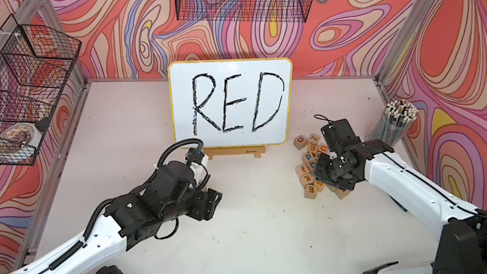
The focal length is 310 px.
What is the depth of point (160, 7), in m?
1.036
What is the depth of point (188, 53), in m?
1.181
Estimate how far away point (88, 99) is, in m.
1.177
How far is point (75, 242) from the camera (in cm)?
48.7
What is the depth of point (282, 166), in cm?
96.8
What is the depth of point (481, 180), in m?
0.789
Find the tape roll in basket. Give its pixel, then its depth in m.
(29, 133), 0.737 m
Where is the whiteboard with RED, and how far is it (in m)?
(215, 103), 0.914 m
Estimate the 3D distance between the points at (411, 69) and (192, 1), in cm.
78.3
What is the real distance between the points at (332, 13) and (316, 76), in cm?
27.5
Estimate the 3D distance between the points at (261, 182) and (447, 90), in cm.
60.2
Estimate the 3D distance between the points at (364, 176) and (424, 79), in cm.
59.1
